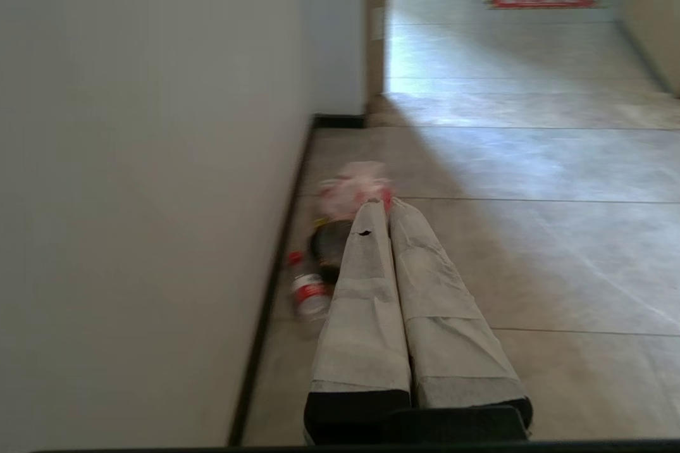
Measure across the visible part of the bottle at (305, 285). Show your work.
True size ≈ 6.6 cm
Endpoints: (292, 288), (323, 282)
Apparent size = sqrt((323 - 292)^2 + (288 - 282)^2) = 32 px
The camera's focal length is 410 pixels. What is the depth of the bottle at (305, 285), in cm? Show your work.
Distance from the camera = focal length * true size / apparent size = 410 * 6.6 / 32 = 84.6 cm
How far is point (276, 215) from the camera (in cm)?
96.8
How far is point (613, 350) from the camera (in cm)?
81.0
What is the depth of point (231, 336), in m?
0.708
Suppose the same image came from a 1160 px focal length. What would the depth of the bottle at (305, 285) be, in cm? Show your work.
Distance from the camera = focal length * true size / apparent size = 1160 * 6.6 / 32 = 239.2 cm
